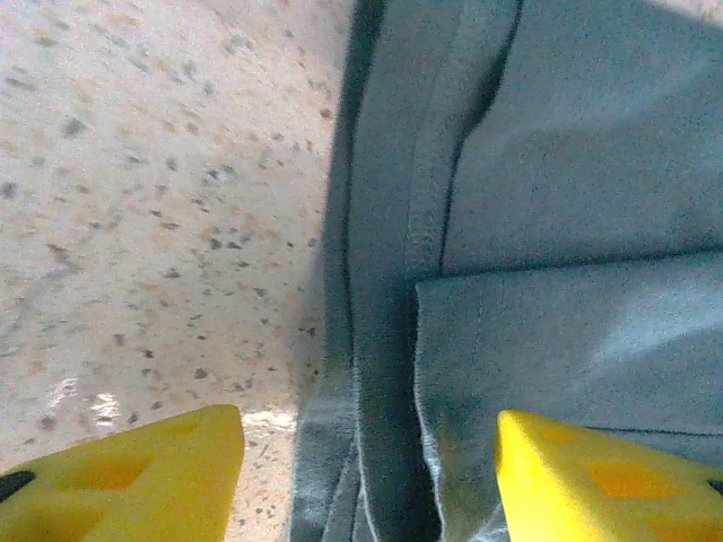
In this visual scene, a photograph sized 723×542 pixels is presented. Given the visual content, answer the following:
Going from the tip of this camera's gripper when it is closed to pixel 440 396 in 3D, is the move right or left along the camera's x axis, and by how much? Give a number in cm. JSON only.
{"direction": "right", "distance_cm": 2.0}

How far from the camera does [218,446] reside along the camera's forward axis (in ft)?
0.265

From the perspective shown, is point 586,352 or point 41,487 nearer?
point 41,487

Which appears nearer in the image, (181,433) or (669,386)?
(181,433)

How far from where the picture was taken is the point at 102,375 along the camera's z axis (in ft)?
0.335

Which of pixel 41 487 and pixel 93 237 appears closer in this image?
pixel 41 487

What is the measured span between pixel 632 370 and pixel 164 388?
0.443 ft

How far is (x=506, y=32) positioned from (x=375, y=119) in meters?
0.041

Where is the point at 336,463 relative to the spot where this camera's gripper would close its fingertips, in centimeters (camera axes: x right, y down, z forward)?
(-0.8, 1.8, 2.6)

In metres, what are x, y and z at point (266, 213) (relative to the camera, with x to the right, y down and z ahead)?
(-0.022, -0.013, 0.103)

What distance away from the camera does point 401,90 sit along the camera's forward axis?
0.345ft

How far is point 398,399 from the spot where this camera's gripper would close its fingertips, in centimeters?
2.6

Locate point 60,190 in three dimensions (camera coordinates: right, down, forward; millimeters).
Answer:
(-65, -17, 93)

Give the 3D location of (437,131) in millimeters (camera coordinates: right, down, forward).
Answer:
(19, -35, 110)

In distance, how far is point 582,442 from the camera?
74 mm

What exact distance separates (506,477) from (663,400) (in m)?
0.087

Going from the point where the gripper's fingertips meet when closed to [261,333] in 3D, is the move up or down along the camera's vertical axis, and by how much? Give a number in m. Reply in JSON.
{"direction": "up", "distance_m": 0.019}

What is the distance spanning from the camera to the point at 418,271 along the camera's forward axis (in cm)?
11.5

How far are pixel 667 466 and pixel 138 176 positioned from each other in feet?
0.368

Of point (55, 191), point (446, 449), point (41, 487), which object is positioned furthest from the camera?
point (446, 449)

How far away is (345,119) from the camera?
0.103 m

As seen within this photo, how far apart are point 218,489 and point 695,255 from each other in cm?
14.3

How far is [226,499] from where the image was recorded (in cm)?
8.6

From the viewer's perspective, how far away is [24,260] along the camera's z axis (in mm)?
94

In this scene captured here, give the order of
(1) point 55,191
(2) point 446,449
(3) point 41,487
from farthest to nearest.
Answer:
1. (2) point 446,449
2. (1) point 55,191
3. (3) point 41,487

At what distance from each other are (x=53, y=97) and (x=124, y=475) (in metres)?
0.076

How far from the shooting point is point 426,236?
0.114 m
